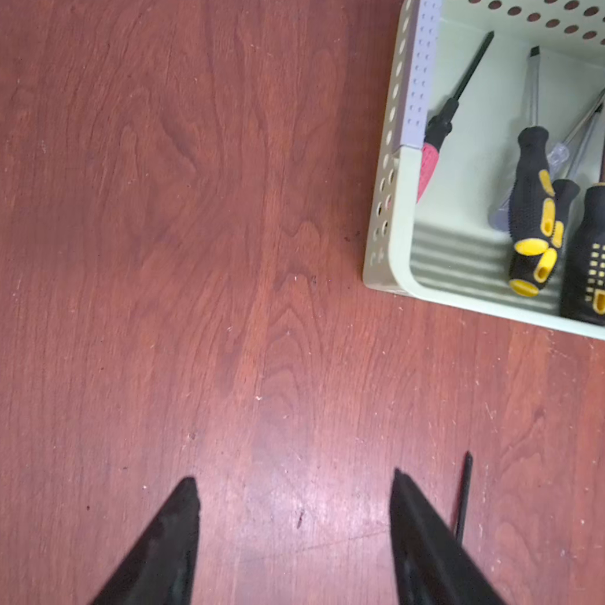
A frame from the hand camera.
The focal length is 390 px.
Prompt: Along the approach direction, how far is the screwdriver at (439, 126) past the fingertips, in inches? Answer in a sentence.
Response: For the fingertips to be even with the screwdriver at (439, 126), the arm must advance 8.3 inches.

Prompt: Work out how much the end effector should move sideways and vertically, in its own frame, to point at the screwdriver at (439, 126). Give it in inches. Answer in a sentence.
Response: The alignment correction needed for the screwdriver at (439, 126) in the gripper's own frame is 3.7 inches right and 1.8 inches up.

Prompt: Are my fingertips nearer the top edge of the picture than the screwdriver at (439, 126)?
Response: No.

